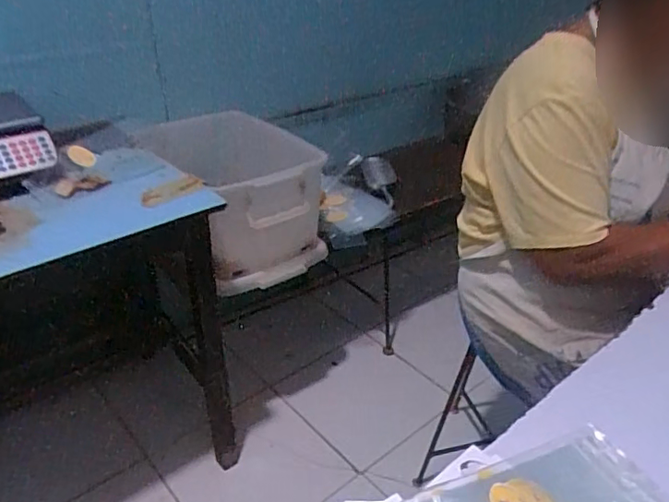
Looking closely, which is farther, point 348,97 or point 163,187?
point 348,97

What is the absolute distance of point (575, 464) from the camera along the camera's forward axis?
0.515 m

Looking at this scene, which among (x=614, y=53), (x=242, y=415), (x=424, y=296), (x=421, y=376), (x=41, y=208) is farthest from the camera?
(x=424, y=296)

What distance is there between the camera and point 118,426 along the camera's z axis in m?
1.446

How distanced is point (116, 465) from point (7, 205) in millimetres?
807

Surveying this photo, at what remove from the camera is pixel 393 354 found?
6.040 feet

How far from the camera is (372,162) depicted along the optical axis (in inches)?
69.03

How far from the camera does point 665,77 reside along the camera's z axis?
0.790 meters

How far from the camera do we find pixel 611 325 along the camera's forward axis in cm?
86.3

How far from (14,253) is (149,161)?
0.411m

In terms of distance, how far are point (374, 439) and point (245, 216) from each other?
85.0cm

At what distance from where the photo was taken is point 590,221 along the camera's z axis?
783mm

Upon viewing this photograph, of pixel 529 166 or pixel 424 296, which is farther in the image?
pixel 424 296

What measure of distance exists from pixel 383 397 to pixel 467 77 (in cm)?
97.6

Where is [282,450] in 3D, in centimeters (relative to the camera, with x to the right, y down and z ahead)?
(-14.7, 56.4, 150.4)

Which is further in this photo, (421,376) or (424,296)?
(424,296)

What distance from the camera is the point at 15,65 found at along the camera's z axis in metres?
1.235

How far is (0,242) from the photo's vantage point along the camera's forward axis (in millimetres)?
889

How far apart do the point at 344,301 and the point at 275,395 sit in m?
0.435

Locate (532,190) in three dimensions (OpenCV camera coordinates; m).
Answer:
(0.299, -0.090, 0.849)

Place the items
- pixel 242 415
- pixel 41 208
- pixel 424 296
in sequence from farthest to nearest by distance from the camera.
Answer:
pixel 424 296
pixel 242 415
pixel 41 208

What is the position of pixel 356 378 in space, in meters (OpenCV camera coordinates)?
(0.070, 0.420, 1.767)

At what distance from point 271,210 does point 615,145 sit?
68.2cm
